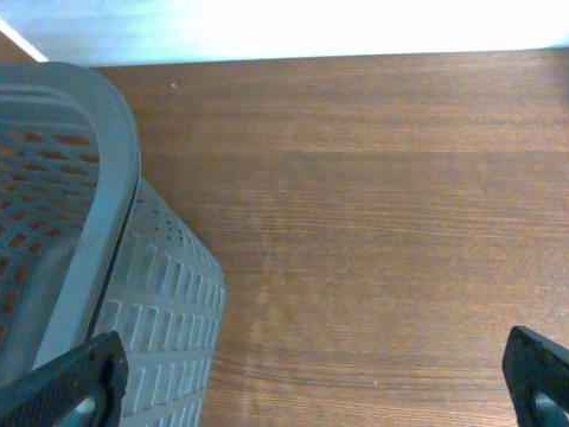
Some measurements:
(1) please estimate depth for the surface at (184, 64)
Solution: 591 millimetres.
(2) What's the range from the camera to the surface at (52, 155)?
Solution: 294 millimetres.
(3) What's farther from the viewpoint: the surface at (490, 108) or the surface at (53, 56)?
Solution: The surface at (53, 56).
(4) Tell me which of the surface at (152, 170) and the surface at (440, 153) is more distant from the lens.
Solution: The surface at (152, 170).
